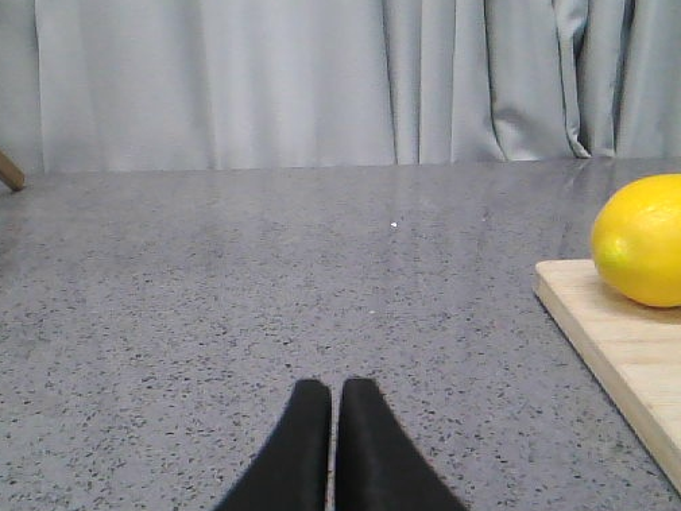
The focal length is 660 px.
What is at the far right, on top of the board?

A rounded yellow object, like a fruit

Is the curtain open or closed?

Closed

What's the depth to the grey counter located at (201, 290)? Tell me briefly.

Maybe 417mm.

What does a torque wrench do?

It tightens a bolt or nut to a set amount of turning force.

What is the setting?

It is a speckled grey countertop with a pale curtain behind it.

